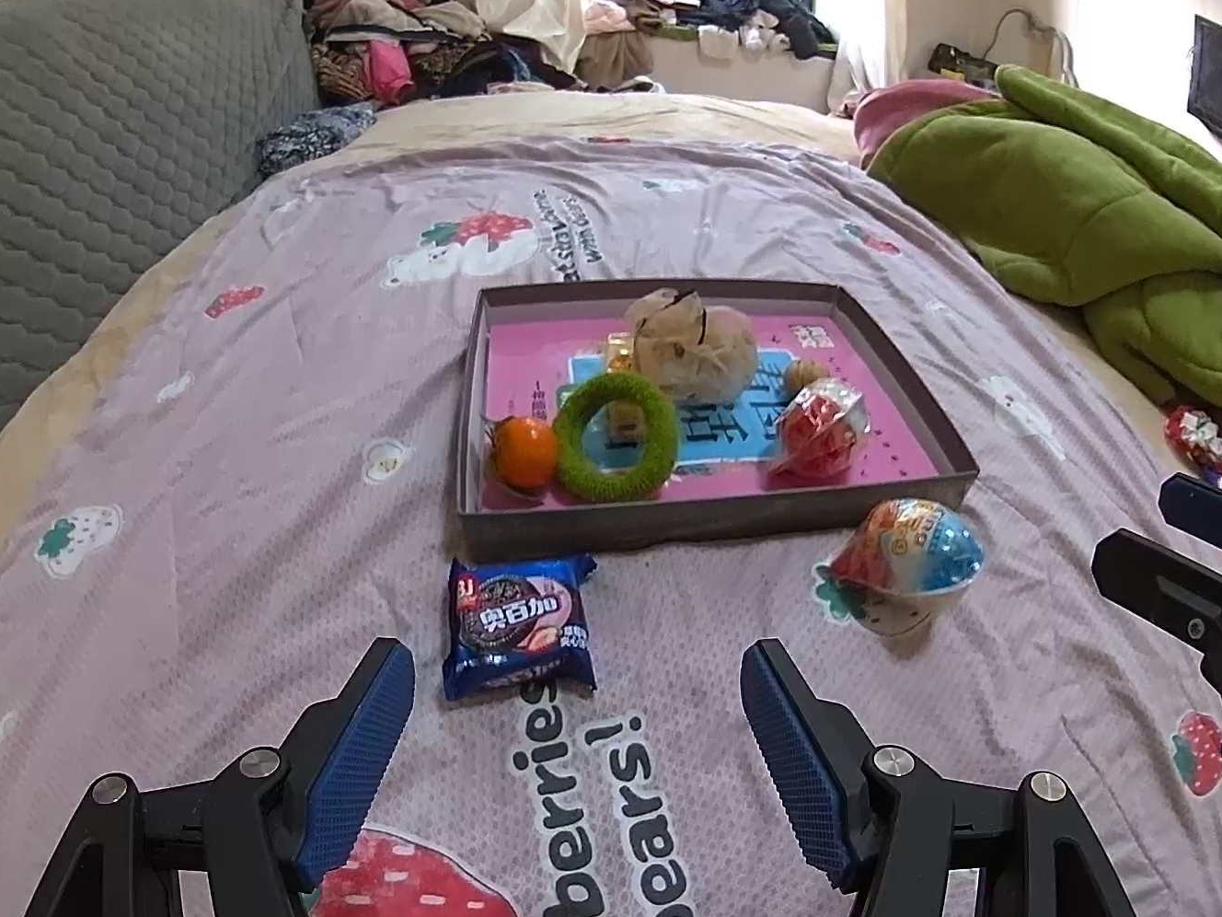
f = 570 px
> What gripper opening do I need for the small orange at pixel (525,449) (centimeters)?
3.4 cm
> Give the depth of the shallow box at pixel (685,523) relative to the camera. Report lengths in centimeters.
27.8 cm
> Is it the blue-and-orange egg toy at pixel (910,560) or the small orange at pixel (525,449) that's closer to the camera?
the blue-and-orange egg toy
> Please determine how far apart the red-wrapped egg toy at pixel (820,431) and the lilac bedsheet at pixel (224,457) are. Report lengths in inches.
14.3 in
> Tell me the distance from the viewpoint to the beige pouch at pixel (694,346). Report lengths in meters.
0.312 m
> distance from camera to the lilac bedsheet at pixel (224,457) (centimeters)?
32.1 cm
